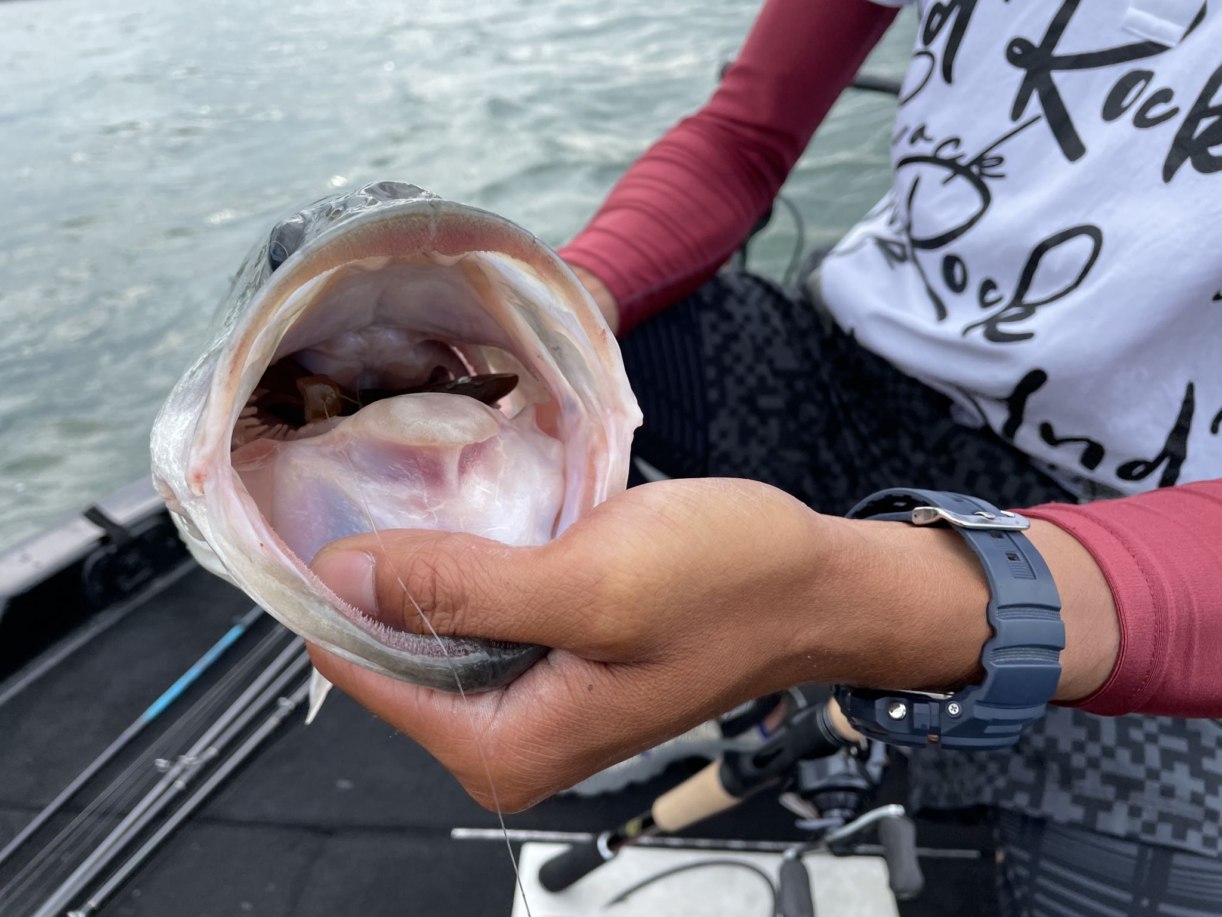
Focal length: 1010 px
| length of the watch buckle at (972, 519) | 0.033 meters. |
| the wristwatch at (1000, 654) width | 0.046 meters. |
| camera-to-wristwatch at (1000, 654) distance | 0.269 meters. |
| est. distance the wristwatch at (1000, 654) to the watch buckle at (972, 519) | 0.038 meters. |
